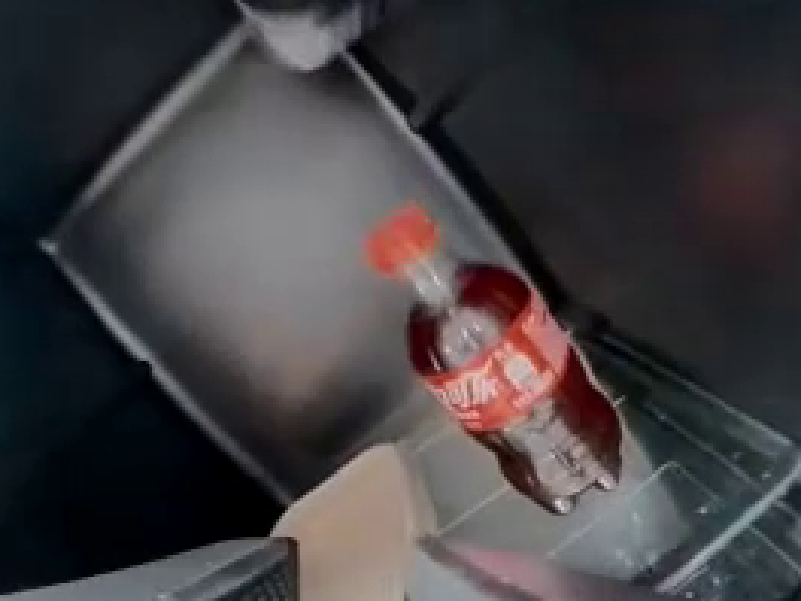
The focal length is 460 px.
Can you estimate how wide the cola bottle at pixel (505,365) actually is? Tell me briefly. roughly 6.1 cm
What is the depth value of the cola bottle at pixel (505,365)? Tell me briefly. I'd estimate 17.8 cm.
